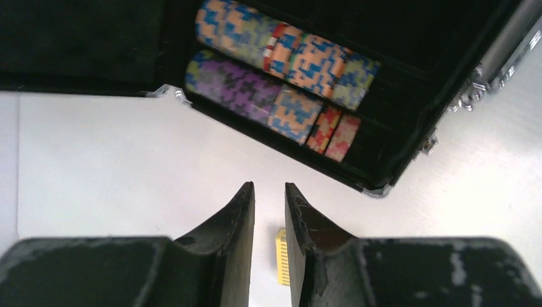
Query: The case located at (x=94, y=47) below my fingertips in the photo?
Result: no
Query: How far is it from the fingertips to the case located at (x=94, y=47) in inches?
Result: 6.8
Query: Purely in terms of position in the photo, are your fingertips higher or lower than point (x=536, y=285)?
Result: higher
